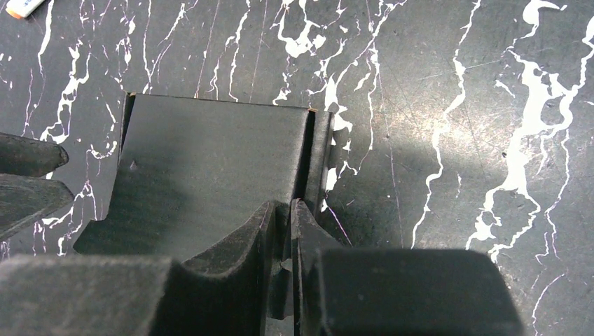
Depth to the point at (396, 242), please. 6.7 in.
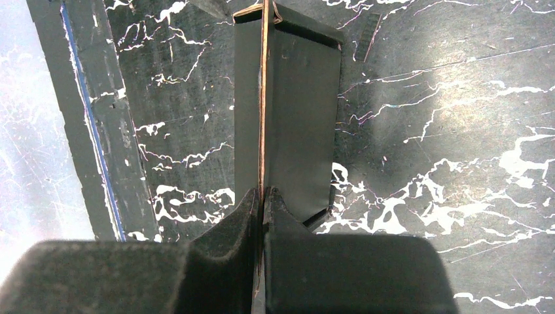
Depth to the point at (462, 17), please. 6.4 in.
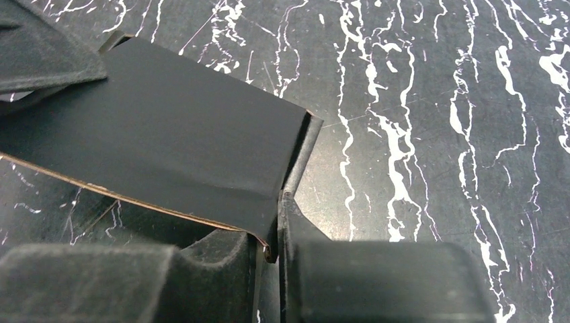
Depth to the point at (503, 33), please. 10.7 in.
